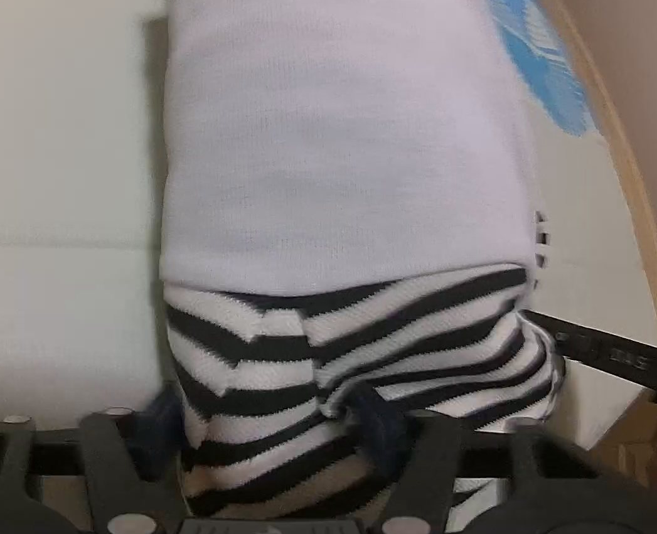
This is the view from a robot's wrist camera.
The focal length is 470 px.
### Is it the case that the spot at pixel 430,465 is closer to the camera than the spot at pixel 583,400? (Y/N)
Y

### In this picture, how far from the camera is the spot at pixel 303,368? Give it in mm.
124 mm

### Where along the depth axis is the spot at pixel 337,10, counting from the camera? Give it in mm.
129 mm

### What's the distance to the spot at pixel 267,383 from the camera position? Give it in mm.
122 mm

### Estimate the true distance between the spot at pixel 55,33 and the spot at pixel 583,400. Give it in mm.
484 mm

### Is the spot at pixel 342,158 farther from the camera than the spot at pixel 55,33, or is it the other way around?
The spot at pixel 55,33

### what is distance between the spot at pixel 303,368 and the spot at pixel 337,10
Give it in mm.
107 mm

